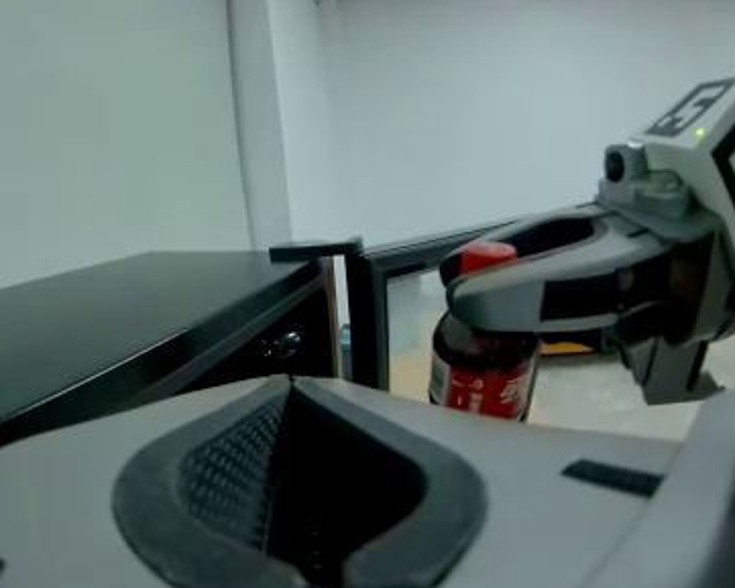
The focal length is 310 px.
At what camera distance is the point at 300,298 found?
0.303 meters

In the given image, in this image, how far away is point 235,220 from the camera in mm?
1244

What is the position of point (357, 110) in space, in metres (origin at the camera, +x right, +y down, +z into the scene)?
(-0.025, -1.348, 2.034)

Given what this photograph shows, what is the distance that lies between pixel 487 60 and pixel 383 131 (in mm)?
943

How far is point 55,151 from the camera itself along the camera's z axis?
16.89 inches

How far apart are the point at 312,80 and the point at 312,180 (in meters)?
0.688

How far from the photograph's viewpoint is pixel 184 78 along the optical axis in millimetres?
808

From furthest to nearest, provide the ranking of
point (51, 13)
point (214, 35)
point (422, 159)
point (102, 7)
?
1. point (422, 159)
2. point (214, 35)
3. point (102, 7)
4. point (51, 13)

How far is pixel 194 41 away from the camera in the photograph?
2.671 ft

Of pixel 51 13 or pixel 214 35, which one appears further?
pixel 214 35

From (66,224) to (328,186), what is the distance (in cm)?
158.6

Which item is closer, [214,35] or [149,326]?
[149,326]

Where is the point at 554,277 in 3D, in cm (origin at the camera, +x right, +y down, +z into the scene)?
(7.8, -0.4, 12.5)

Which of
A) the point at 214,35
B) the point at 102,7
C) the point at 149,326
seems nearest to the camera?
the point at 149,326

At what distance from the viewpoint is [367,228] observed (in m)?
2.339

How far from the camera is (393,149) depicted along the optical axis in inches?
83.22

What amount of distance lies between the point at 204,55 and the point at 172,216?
28.69 inches

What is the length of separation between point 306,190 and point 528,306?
1534 mm

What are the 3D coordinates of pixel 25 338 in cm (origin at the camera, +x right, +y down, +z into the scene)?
(-21.7, 4.5, 12.8)

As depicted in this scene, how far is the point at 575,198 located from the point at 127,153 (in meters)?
2.693

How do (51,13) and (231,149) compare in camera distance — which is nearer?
(51,13)

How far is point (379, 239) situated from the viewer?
2.357 meters

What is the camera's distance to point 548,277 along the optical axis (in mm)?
126
